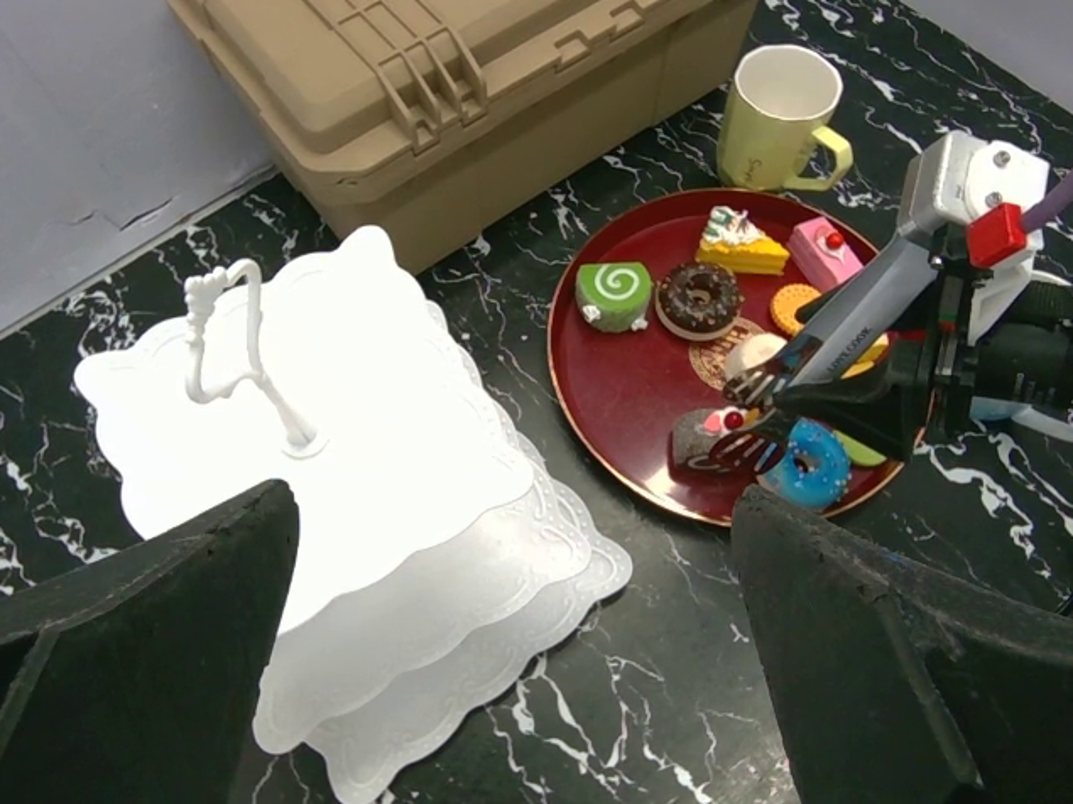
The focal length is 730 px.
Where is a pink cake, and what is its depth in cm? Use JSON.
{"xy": [823, 255], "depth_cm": 59.2}
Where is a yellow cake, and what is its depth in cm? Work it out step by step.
Position in the image: (739, 247)
Edge pixels: (703, 230), (787, 258)
Span in pixels = √((787 - 703)² + (258 - 230)²) = 89 px
True span ≈ 7.3 cm
Depth = focal length · true span / span in pixels = 730 · 7.3 / 89 = 59.9 cm
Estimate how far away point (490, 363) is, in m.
0.603
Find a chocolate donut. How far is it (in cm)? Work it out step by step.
Position in the image: (698, 293)
Edge pixels: (656, 302), (742, 302)
Span in pixels = 742 - 656 = 86 px
True span ≈ 6.8 cm
Depth = focal length · true span / span in pixels = 730 · 6.8 / 86 = 57.7 cm
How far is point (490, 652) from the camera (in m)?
0.501
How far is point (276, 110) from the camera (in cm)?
46.7
